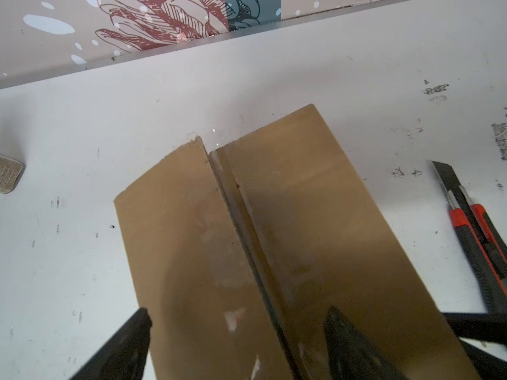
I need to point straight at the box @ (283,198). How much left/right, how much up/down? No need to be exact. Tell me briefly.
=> Go 0.03 m right and 0.03 m up.
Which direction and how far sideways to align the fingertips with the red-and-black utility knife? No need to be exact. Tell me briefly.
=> 0.26 m right.
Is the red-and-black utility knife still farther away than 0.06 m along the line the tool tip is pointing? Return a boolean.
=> true
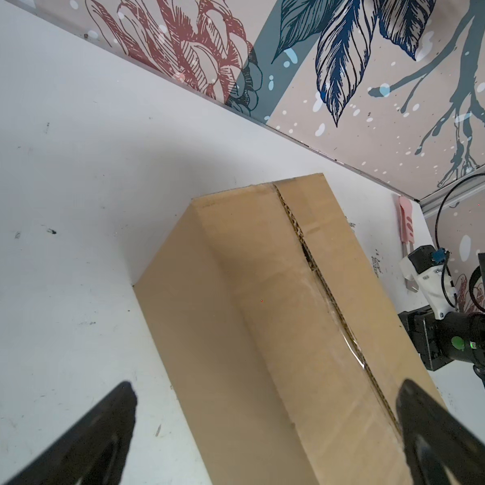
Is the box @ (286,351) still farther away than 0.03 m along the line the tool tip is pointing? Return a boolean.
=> true
